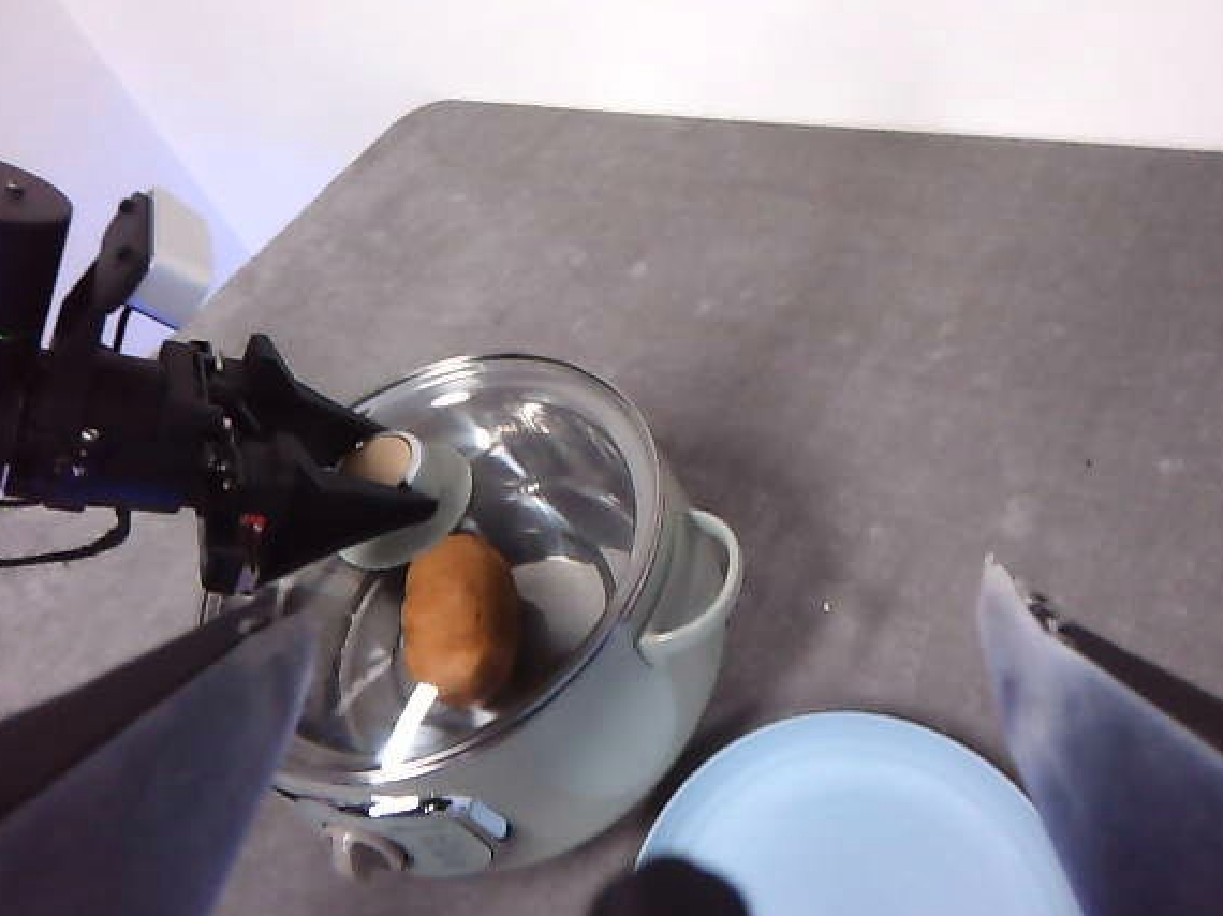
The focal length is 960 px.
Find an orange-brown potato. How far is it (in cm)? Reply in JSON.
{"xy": [458, 616], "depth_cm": 47.1}
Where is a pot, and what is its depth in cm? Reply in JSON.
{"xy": [419, 788], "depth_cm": 39.6}
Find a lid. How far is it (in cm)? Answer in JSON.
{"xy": [558, 451], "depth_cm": 54.1}
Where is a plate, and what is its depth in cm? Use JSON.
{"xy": [855, 822], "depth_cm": 45.4}
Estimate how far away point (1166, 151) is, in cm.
68.9
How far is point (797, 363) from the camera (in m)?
0.66
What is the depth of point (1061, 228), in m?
0.67
